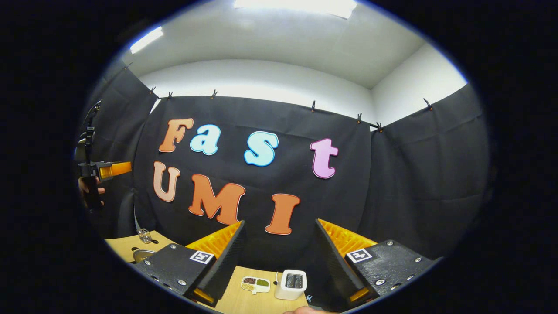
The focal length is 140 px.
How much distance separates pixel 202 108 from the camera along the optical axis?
826mm

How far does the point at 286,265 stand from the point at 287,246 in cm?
17.5

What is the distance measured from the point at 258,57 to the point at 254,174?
213.7 cm

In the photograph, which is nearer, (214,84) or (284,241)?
(284,241)

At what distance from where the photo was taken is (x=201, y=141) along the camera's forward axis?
76.1 cm

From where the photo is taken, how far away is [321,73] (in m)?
1.677

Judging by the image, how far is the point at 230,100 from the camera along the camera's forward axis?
2.783 feet

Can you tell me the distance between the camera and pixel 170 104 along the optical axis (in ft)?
2.769

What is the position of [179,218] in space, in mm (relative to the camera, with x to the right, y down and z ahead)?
(-659, 436, 659)

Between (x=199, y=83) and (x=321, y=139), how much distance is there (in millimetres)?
1865

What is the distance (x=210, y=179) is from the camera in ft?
2.369

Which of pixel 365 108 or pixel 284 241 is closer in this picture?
pixel 284 241

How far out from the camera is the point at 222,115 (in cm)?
81.4

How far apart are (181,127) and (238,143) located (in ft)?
1.574

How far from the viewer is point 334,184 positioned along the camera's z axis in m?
0.711

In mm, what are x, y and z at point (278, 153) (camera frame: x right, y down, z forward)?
(-7, -42, 781)

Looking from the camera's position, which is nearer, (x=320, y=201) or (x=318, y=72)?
(x=320, y=201)
